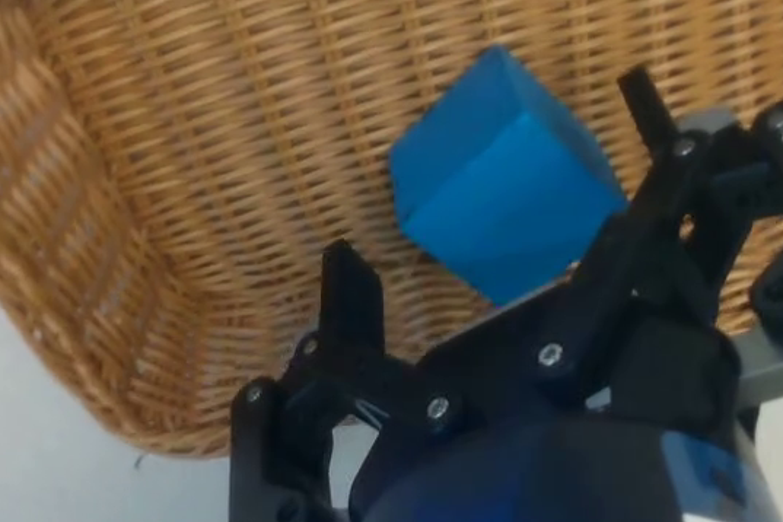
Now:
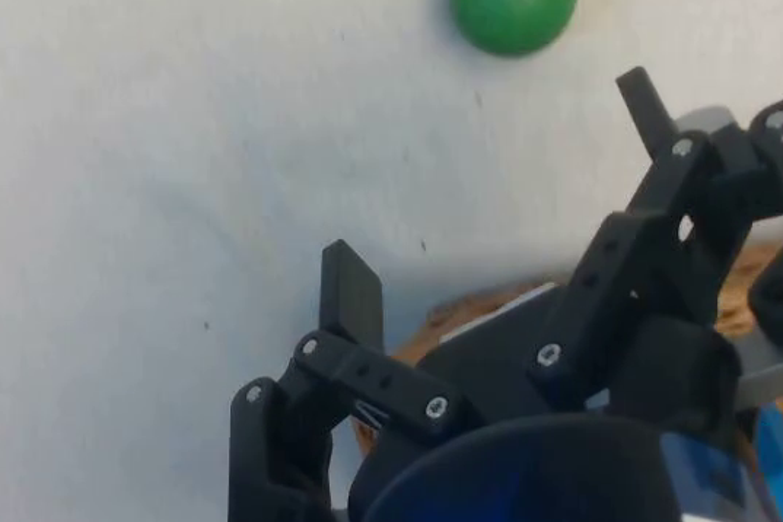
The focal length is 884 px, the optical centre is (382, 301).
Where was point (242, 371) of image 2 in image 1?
out of view
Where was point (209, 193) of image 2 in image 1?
out of view
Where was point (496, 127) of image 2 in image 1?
out of view
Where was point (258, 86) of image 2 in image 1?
out of view
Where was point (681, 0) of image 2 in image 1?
out of view
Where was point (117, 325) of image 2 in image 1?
out of view
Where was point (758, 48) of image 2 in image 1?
out of view
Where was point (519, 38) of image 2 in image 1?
out of view
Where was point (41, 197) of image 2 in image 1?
out of view
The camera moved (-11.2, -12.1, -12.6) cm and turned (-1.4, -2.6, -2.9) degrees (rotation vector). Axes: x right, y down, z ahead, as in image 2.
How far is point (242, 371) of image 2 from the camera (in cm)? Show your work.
In image 1: out of view, so can't triangulate
Depth by eye ≈ 43.5 cm
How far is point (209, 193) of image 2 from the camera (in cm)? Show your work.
In image 1: out of view, so can't triangulate
Depth by eye ≈ 38.0 cm
